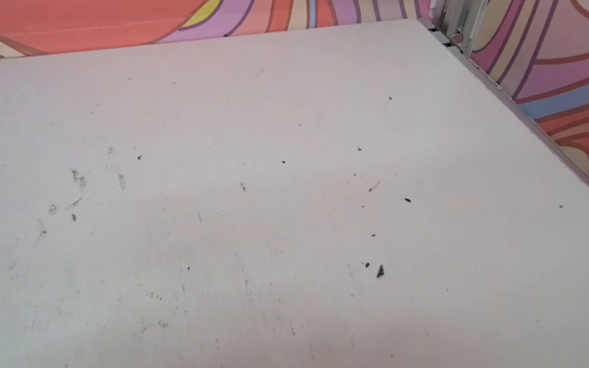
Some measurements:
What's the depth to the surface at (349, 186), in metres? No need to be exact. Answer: 0.27
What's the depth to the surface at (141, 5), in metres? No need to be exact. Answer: 0.39
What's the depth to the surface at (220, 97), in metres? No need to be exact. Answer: 0.32
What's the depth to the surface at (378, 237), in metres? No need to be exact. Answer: 0.24
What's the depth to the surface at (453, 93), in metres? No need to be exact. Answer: 0.34
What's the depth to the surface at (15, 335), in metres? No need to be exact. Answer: 0.19
